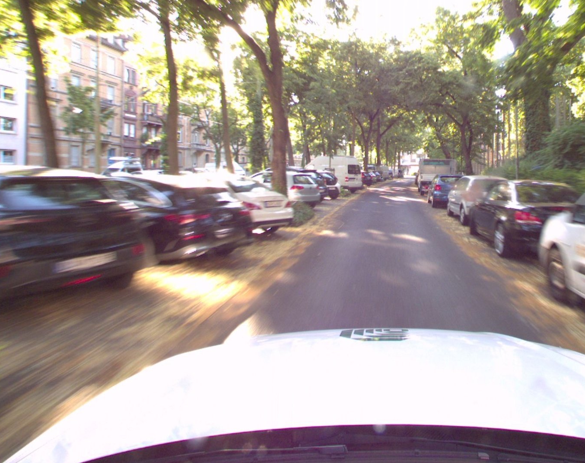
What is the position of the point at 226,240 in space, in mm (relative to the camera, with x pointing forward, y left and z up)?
(7117, 974, -107)

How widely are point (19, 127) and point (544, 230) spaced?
46999 millimetres

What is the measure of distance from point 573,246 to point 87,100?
33.1m

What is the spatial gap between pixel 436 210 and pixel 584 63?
297 inches

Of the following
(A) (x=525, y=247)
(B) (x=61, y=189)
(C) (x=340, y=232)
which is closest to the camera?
(B) (x=61, y=189)

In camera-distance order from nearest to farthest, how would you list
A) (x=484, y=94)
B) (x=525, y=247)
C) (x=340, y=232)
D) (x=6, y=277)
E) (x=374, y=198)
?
(x=6, y=277) → (x=525, y=247) → (x=340, y=232) → (x=374, y=198) → (x=484, y=94)

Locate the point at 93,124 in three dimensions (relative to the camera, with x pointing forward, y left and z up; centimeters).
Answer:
(2996, 1283, 714)

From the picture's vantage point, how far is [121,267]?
5.37 metres

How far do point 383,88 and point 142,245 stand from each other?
27.9 m

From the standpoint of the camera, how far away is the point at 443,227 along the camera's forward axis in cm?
1112

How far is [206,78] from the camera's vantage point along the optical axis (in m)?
17.6

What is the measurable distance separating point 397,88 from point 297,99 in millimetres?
10119

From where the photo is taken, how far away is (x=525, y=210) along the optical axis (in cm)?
649

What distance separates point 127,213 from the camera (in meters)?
5.49

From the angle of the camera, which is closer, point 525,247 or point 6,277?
point 6,277

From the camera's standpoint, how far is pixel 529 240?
6481mm

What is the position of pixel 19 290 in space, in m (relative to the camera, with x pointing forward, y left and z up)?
(4.68, 2.53, -0.50)

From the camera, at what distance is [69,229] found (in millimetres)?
5003

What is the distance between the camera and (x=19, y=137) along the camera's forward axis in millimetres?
42192

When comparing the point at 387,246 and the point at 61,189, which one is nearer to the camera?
the point at 61,189

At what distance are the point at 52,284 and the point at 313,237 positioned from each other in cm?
612

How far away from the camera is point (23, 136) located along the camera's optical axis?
42.5m

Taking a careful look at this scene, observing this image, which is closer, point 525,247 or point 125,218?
point 125,218
